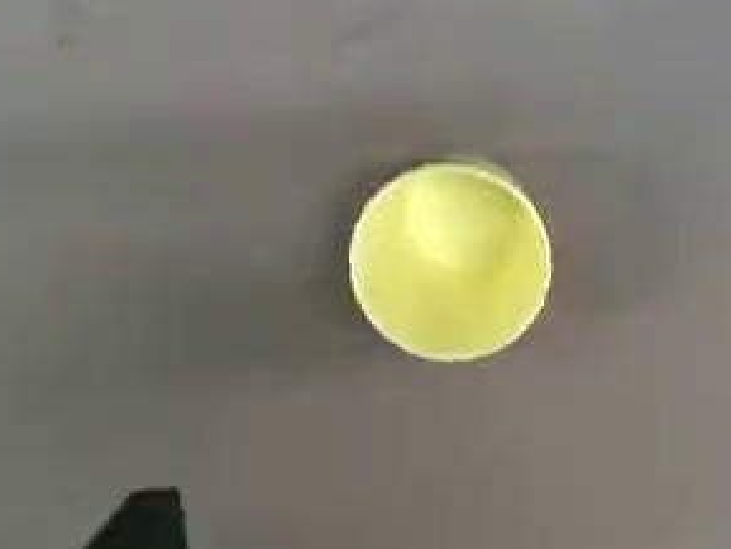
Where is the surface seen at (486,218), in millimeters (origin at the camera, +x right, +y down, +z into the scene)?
(53, -24, 423)

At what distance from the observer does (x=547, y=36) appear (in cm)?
42.0

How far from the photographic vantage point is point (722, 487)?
18.43 inches

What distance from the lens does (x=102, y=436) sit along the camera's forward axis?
51.0 cm

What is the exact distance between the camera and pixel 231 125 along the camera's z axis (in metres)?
0.455

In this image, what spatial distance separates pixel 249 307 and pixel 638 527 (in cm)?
21.6

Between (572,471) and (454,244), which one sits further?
(572,471)

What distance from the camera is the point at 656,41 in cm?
41.2

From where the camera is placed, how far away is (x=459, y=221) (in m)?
0.429

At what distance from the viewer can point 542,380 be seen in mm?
467

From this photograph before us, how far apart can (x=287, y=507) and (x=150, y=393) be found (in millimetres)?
86

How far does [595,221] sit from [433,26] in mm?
115

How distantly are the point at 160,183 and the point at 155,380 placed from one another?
96 millimetres

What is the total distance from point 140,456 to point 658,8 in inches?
12.78

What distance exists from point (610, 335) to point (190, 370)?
19.9 centimetres

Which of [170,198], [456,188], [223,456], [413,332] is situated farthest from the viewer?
[223,456]

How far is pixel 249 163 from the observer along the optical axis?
0.459 meters

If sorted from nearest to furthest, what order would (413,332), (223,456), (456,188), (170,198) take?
1. (413,332)
2. (456,188)
3. (170,198)
4. (223,456)

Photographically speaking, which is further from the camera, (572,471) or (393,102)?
(572,471)

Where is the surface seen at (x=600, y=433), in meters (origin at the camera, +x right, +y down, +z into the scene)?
(0.113, 0.076, 0.470)

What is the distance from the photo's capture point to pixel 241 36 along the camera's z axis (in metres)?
0.443

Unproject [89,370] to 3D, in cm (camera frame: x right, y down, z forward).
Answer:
(-12.7, 4.3, 50.1)
